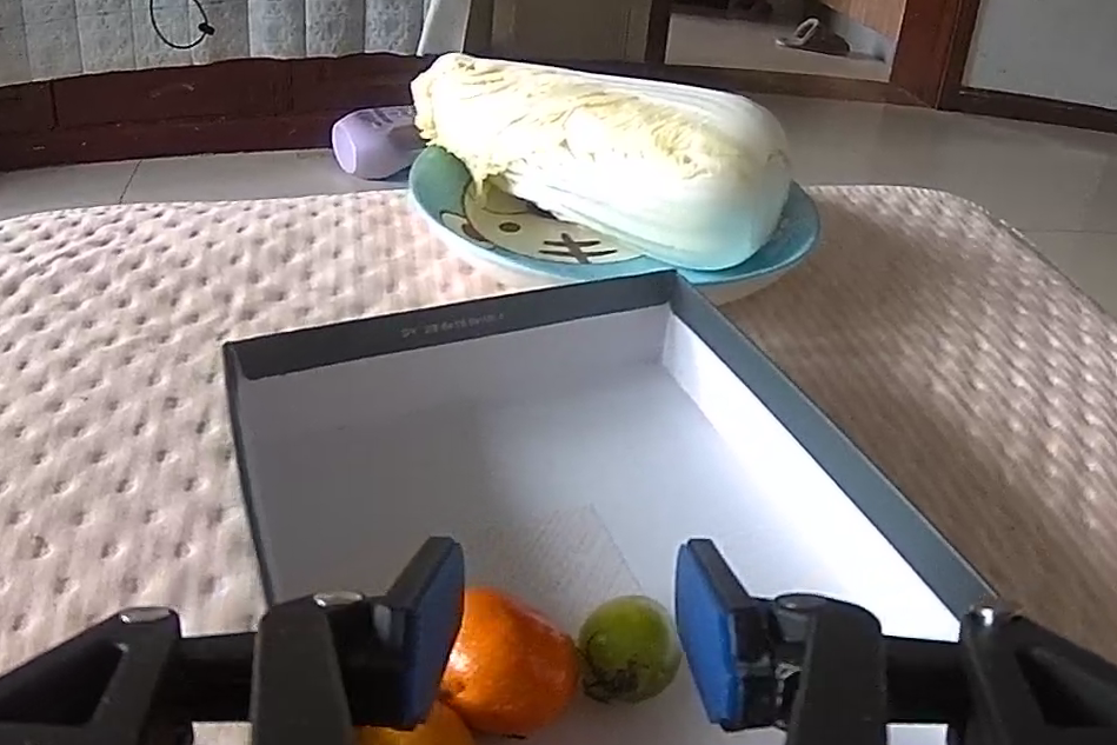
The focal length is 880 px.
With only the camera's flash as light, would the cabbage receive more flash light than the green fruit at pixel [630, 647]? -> No
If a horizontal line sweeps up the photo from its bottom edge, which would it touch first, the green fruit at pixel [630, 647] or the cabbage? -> The green fruit
